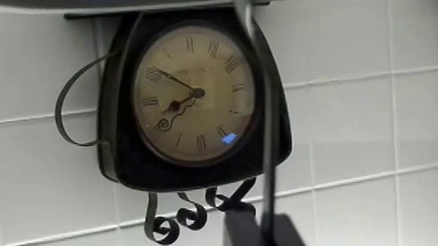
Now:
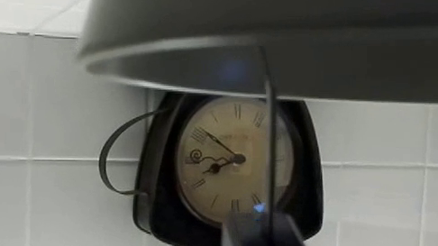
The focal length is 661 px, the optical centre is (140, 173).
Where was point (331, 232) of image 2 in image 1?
[304, 155]
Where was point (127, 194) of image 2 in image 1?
[89, 145]
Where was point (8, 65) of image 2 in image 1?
out of view
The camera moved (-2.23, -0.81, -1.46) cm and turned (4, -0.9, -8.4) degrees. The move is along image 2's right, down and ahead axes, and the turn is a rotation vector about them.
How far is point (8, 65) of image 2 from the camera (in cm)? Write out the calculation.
Same point in image 1: out of view, so can't triangulate
Depth by eye ≈ 58.0 cm
